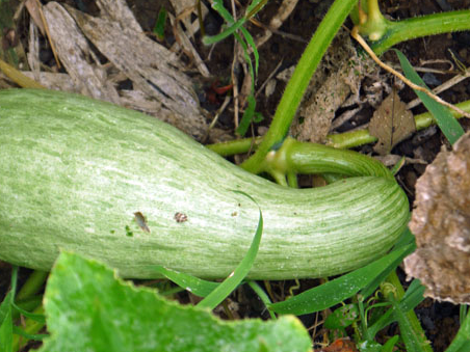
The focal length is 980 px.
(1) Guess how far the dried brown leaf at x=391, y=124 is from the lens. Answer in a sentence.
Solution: I'd estimate 628 millimeters.
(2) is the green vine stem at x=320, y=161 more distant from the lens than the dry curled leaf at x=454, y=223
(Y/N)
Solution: Y
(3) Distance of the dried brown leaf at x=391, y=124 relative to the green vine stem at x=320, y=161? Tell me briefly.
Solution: ~61 millimeters
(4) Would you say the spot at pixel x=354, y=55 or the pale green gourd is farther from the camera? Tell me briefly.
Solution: Farther: the spot at pixel x=354, y=55
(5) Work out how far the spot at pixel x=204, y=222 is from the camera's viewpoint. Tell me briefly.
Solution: 548 millimeters, roughly.
